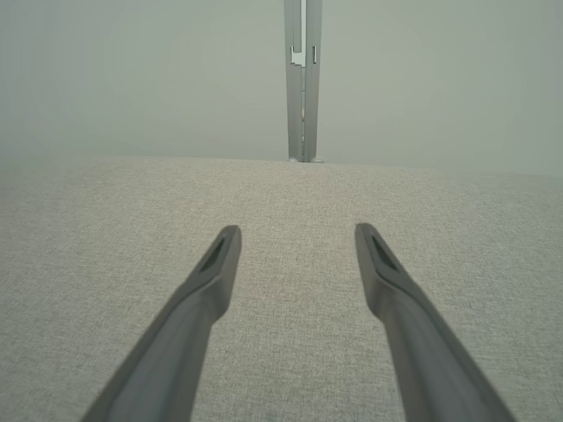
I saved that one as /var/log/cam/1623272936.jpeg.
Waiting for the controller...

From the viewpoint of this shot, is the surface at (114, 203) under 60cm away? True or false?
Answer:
true
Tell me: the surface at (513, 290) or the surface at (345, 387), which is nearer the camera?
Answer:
Looks like the surface at (345, 387).
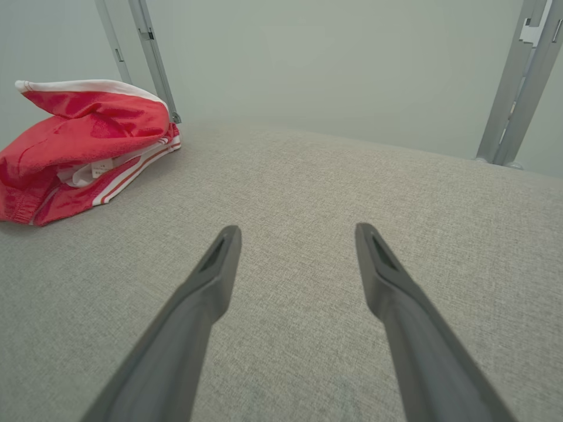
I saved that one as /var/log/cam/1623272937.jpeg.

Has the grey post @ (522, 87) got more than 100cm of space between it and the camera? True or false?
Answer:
false
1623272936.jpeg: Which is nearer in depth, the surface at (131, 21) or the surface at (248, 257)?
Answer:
Closer: the surface at (248, 257)
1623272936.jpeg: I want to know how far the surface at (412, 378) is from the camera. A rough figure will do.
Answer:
About 6cm.
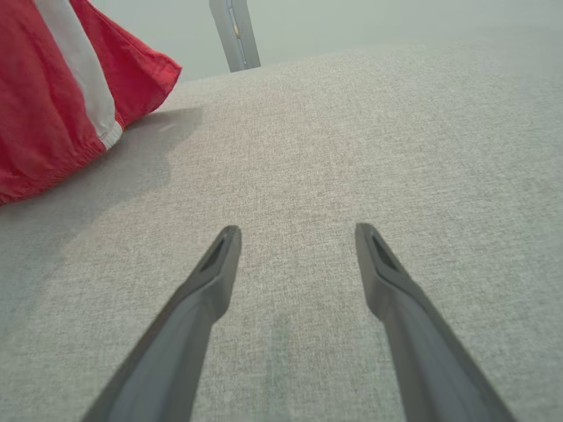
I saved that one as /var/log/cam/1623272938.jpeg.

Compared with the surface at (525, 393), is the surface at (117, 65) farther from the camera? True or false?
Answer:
true
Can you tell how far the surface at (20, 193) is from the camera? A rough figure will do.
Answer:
Somewhere near 22cm.
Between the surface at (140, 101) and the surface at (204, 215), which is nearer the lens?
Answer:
The surface at (204, 215) is closest.
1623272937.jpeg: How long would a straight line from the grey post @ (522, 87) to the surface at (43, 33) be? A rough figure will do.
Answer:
It's about 108cm.
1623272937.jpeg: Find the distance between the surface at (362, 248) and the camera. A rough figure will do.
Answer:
Roughly 10cm.
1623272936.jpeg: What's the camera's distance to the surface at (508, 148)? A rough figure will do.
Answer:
Roughly 68cm.
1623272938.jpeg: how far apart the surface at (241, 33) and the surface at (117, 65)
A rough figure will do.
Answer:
It comes to 48cm.
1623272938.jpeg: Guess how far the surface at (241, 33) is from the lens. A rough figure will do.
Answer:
It's about 64cm away.
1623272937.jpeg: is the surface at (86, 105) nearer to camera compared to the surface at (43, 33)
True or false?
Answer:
true
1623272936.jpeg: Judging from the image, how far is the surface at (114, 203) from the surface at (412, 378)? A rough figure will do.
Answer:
roughly 37cm
